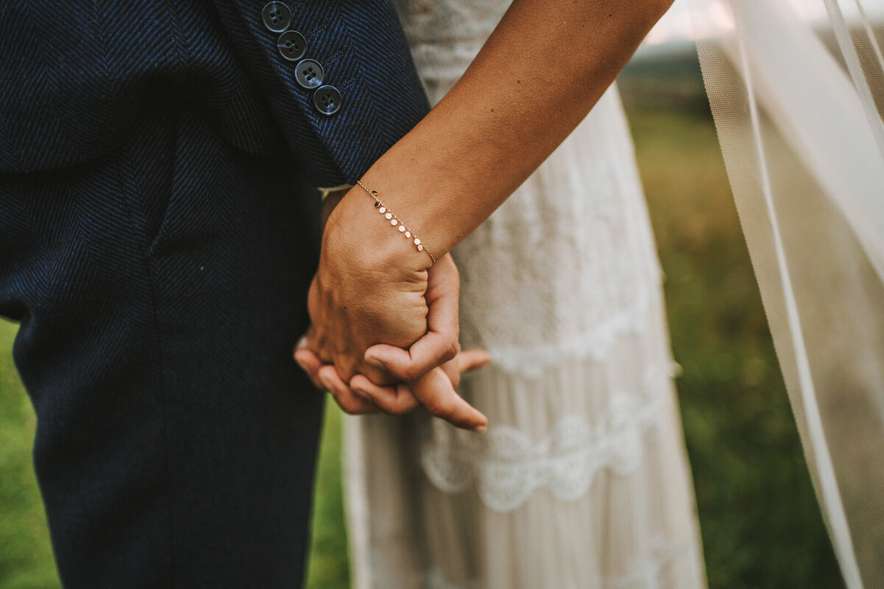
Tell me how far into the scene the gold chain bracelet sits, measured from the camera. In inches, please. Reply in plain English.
The gold chain bracelet lies at roughly 16.1 in from the camera.
